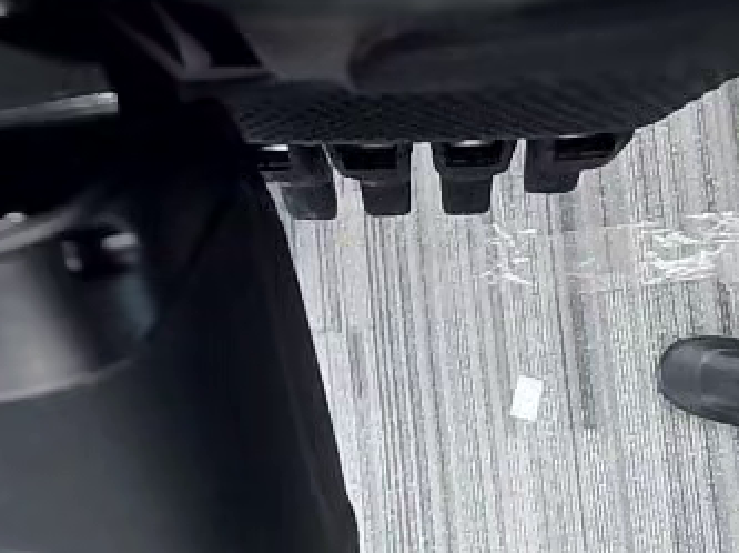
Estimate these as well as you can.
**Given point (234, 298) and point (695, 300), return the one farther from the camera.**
point (695, 300)

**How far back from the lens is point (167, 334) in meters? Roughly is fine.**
0.05 m

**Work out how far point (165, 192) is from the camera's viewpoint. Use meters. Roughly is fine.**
0.05 m

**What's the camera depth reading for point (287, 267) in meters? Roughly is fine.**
0.07 m

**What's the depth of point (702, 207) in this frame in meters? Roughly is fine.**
0.60 m

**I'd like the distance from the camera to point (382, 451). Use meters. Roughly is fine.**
0.69 m

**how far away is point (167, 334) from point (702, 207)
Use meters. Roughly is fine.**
0.63 m

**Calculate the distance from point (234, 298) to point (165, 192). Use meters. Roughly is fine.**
0.01 m

